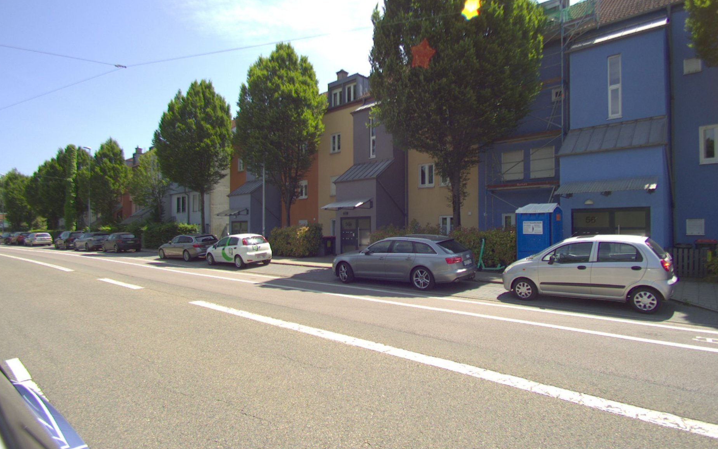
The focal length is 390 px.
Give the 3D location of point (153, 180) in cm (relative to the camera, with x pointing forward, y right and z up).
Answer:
(3995, -2142, 443)

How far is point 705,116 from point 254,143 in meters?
19.1

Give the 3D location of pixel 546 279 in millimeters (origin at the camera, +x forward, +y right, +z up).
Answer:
(8906, 4286, -1230)

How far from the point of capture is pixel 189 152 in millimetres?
27596

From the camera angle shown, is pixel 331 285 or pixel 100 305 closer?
pixel 100 305

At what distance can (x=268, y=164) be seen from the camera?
23.0 metres

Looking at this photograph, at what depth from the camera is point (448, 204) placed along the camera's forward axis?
19.4 metres

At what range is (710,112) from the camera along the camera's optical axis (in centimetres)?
1300

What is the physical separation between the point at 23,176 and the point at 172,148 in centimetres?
5260

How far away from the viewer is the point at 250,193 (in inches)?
1048

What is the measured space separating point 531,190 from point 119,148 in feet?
142

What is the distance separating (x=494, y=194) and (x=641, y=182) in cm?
626

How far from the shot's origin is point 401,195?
820 inches

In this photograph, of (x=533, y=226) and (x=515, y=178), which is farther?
(x=515, y=178)

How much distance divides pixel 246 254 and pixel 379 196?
6902 mm

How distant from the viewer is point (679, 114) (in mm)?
13525

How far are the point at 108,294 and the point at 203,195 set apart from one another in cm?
2262

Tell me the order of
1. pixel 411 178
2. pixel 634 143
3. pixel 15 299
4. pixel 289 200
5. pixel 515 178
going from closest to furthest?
pixel 15 299 < pixel 634 143 < pixel 515 178 < pixel 411 178 < pixel 289 200

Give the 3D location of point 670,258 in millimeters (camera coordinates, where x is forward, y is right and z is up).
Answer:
(7717, 6167, -653)

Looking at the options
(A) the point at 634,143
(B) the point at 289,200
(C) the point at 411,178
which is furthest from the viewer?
(B) the point at 289,200

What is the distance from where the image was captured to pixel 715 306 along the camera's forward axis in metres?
7.94

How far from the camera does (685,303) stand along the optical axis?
27.5 ft

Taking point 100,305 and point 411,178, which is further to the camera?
point 411,178
